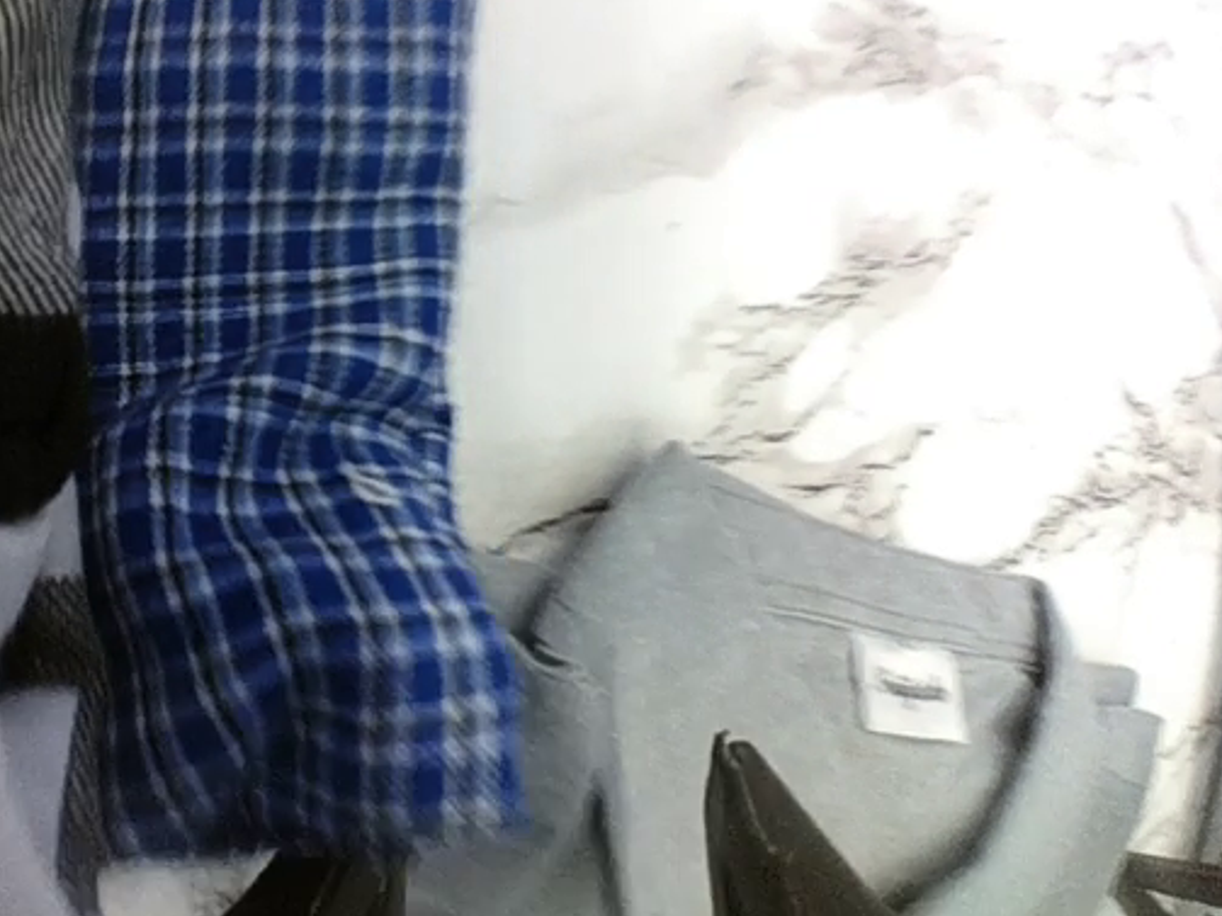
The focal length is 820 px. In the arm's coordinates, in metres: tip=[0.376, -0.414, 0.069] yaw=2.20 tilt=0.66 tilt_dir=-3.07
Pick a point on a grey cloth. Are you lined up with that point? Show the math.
Grey cloth: pixel (705, 615)
Where the gripper would land if lowered vertically: (438, 671)
Gap right in the picture ~ 0.049 m
Gap up in the picture ~ 0.010 m
Picture right, in the arm's axes = (cos(yaw), sin(yaw)) = (cos(2.20), sin(2.20)) = (-0.589, 0.808)
Picture up, in the arm's axes = (-sin(yaw), cos(yaw)) = (-0.808, -0.589)
Move = gap right * picture right + gap up * picture up = 0.049 * (-0.589, 0.808) + 0.010 * (-0.808, -0.589) = (-0.037, 0.034) m
New position = tip + move = (0.376, -0.414) + (-0.037, 0.034) = (0.339, -0.380) m
Distance to move = sqrt((-0.037)**2 + 0.034**2) = 0.050 m
Lined up (within 0.02 m)? 0.050 >= 0.02, so no
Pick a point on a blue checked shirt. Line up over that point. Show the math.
Blue checked shirt: pixel (317, 693)
Where the gripper would land if lowered vertically: (438, 671)
Gap right in the picture ~ -0.030 m
Gap up in the picture ~ 0.020 m, ignoring height (the point only appears below the landing spot because of the viewpoint)
Picture right, in the arm's axes = (cos(yaw), sin(yaw)) = (cos(2.20), sin(2.20)) = (-0.589, 0.808)
Picture up, in the arm's axes = (-sin(yaw), cos(yaw)) = (-0.808, -0.589)
Move = gap right * picture right + gap up * picture up = -0.030 * (-0.589, 0.808) + 0.020 * (-0.808, -0.589) = (0.002, -0.036) m
New position = tip + move = (0.376, -0.414) + (0.002, -0.036) = (0.378, -0.450) m
Distance to move = sqrt(0.002**2 + (-0.036)**2) = 0.036 m
Already lined up (within 0.02 m)? 0.036 >= 0.02, so no
